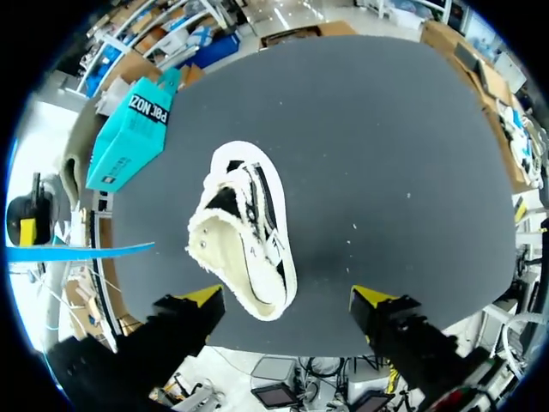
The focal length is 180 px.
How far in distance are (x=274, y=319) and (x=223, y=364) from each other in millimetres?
1490

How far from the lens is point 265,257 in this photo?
7.41 inches

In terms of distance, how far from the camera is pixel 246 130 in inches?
11.59

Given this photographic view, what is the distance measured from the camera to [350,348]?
8.82 inches

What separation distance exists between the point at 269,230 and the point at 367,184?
152 millimetres

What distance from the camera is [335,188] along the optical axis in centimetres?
24.8

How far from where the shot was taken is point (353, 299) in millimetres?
103

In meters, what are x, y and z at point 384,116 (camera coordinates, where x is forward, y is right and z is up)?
(0.232, 0.165, 0.173)

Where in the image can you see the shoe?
(244, 241)

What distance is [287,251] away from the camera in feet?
0.803

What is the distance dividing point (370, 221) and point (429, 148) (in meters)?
0.172

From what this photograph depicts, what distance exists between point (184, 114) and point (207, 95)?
0.080 meters

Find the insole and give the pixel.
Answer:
(78, 251)

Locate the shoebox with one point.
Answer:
(133, 129)

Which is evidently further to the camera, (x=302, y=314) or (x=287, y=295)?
(x=302, y=314)

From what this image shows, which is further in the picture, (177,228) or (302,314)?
(177,228)

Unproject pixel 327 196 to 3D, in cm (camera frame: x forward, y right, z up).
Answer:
(25.1, 5.9, 3.2)

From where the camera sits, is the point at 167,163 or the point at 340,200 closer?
the point at 340,200

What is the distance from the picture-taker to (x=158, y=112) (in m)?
0.332

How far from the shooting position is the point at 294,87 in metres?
0.277
